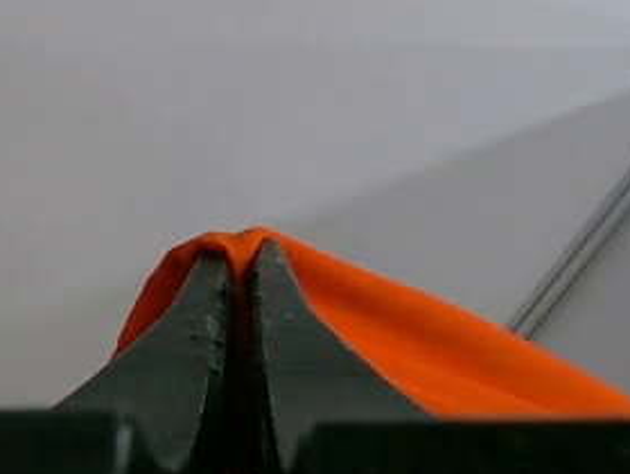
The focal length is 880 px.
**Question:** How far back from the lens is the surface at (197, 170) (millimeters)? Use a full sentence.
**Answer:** The depth of the surface at (197, 170) is 913 mm.

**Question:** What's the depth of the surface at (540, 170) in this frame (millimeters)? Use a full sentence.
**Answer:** The camera is separated from the surface at (540, 170) by 1112 mm.

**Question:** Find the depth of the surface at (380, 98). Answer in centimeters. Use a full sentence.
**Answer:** The distance from the camera to the surface at (380, 98) is 95.8 cm.

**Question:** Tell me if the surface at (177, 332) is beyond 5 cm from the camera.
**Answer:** yep

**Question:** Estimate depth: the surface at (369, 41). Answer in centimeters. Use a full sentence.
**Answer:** The surface at (369, 41) is at a depth of 91.4 cm.

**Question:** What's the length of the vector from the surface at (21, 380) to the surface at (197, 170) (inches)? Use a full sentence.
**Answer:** The surface at (21, 380) and the surface at (197, 170) sit about 11.9 in from each other.

